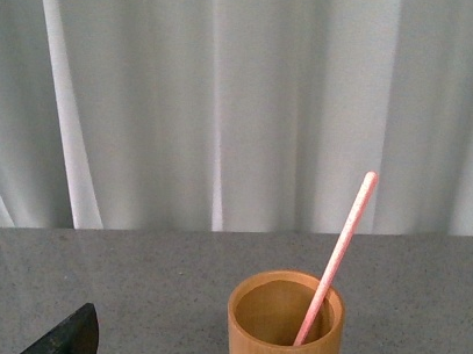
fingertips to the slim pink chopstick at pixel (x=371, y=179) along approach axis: 20.3 cm
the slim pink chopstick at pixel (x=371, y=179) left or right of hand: Right
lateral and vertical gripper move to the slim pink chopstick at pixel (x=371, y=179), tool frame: Right: 7.9 cm; down: 6.5 cm
